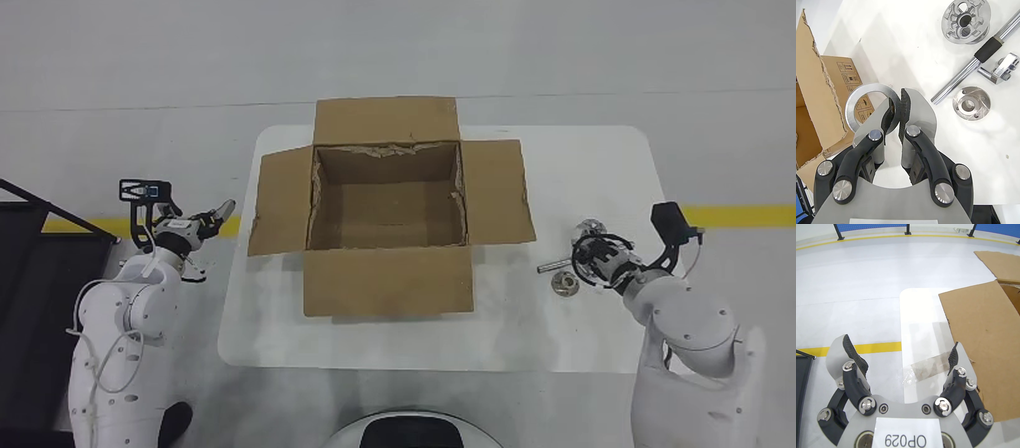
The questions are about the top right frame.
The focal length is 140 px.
Please report the distance between the lens and the spot at (921, 192). No need to be exact.
Answer:
64 mm
Given 3000 mm, is the spot at (818, 40) nearer the camera than that?
Answer:
Yes
depth of the spot at (938, 201)
No need to be exact.
Answer:
60 mm
Estimate the camera's range to the spot at (960, 20). No need to be exact.
Answer:
163 mm
Is the spot at (953, 139) nearer to the point the photo was taken from than the spot at (953, 218)?
Answer:
No
Find the real distance, not the image one, between the spot at (953, 218) and the spot at (938, 201). No need to be exact.
Answer:
8 mm
How much distance lies between the spot at (818, 40) and the spot at (921, 192), point to point? No need to be exact.
Answer:
2403 mm
